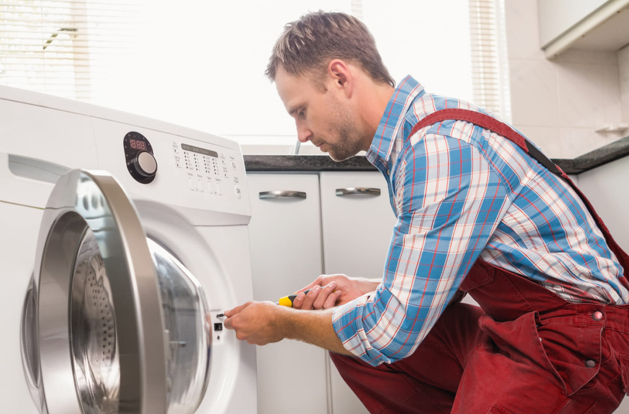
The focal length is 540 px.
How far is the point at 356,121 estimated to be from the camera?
1072mm

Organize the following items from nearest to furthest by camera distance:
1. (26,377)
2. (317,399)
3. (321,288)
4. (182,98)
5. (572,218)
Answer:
(26,377)
(572,218)
(321,288)
(317,399)
(182,98)

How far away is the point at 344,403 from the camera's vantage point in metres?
1.46

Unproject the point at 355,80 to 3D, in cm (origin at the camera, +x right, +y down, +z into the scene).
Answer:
(8, -25, 108)

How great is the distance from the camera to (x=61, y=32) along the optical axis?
77.6 inches

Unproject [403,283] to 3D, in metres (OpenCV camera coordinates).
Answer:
(0.14, 0.12, 0.84)

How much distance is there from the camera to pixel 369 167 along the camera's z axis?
1.56 meters

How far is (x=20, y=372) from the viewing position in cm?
69

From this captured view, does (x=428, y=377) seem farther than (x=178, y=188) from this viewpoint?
Yes

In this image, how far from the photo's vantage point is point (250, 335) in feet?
3.09

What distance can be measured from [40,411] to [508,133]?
0.81m

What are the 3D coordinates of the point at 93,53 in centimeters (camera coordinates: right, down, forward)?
(-83, -57, 201)

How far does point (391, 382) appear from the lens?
3.77ft

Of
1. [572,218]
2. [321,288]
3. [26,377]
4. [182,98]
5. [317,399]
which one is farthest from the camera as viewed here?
[182,98]

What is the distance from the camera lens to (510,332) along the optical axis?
88cm

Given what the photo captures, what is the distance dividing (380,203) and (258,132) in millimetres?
758

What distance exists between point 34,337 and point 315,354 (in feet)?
2.88

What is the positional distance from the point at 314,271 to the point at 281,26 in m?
1.16

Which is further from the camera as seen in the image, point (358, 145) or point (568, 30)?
point (568, 30)

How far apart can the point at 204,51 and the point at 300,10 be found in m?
0.44

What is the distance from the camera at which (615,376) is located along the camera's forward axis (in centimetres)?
83

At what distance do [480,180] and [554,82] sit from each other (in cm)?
174

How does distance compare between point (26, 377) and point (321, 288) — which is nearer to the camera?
point (26, 377)
